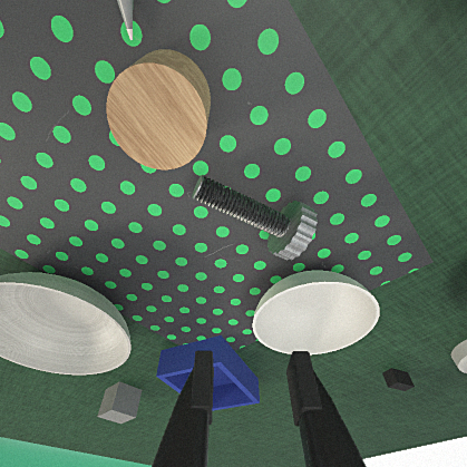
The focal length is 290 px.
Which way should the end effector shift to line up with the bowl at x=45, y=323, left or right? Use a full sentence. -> Measured against the claw, the bowl at x=45, y=323 lies left.
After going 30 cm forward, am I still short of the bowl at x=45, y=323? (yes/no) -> no
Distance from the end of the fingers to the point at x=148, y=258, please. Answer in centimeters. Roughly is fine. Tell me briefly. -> Distance from the fingertips to the point at x=148, y=258: 20 cm.
